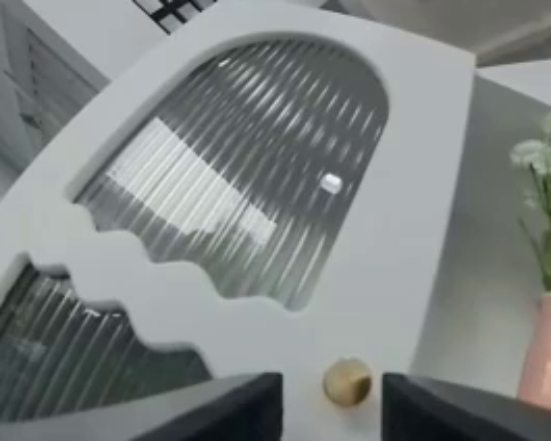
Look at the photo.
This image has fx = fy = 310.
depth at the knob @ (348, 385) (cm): 11.6
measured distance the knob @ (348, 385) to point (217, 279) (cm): 8.8
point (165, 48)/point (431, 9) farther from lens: point (431, 9)
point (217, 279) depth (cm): 17.0
